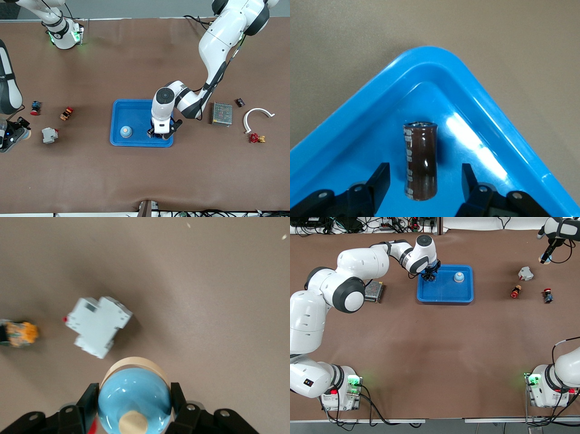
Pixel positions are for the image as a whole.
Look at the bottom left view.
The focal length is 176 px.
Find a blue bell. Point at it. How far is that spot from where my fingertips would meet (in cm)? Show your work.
Where the fingertips would meet: at (134, 389), depth ≈ 16.4 cm
Blue bell: at (134, 396), depth ≈ 12.2 cm
Ahead = object depth - fingertip depth = 12.2 - 16.4 = -4.2 cm
Right of the fingertips ≈ 0.3 cm
Down from the fingertips ≈ -1.0 cm
Total distance = √(ahead² + right² + down²) = √((-4.2)² + 0.3² + (-1.0)²) = 4.3 cm
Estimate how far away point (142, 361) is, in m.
0.15
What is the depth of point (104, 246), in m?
0.24
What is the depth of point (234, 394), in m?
0.28
